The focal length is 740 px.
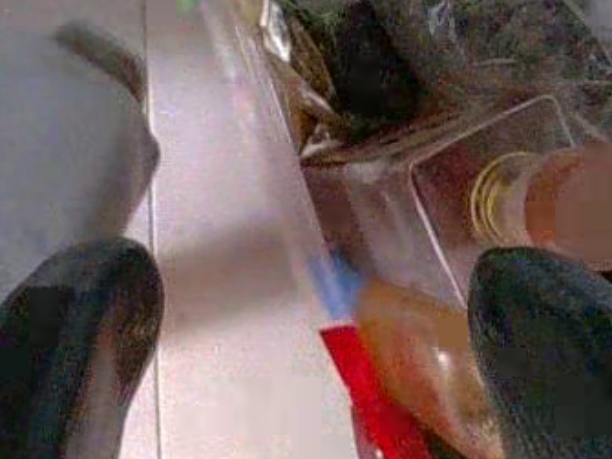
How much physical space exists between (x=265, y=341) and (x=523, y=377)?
1.605ft

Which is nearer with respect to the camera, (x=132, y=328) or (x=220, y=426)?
(x=132, y=328)

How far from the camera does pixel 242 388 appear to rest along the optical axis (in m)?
0.566

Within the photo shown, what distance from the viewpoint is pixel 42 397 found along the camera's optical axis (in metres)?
0.064

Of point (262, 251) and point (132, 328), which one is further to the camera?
point (262, 251)

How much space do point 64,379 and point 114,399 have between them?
0.015 metres

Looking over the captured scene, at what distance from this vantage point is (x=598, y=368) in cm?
7.4

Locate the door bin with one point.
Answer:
(453,178)

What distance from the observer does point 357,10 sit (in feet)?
1.263

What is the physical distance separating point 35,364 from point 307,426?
0.531 metres

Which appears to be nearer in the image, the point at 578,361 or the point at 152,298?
the point at 578,361

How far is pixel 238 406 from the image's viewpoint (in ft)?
1.854

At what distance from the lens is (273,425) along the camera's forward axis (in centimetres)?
57.1

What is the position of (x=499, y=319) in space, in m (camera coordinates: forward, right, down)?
(0.096, 0.024, 0.011)

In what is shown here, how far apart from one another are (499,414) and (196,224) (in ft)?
1.551

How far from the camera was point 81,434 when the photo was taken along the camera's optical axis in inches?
2.62

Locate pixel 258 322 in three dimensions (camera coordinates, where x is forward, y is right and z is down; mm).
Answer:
(569, -37, 72)

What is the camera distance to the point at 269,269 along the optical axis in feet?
1.873
